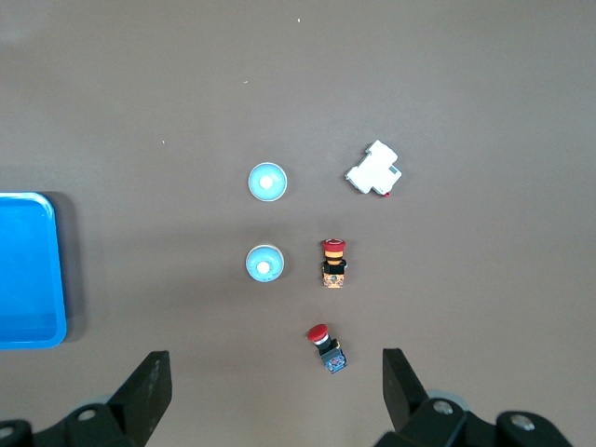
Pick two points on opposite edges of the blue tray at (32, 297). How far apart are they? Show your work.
True size ≈ 26.0 cm
Edge pixels: (33, 193), (33, 347)
Apparent size = 347 - 193 = 154 px
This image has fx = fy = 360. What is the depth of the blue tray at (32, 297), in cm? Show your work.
Depth = focal length × true size / apparent size = 360 × 26.0 / 154 = 60.8 cm
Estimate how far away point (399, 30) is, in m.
0.57
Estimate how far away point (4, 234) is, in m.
0.61
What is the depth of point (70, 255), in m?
0.61
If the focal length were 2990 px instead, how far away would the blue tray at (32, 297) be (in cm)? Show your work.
Depth = focal length × true size / apparent size = 2990 × 26.0 / 154 = 504.8 cm
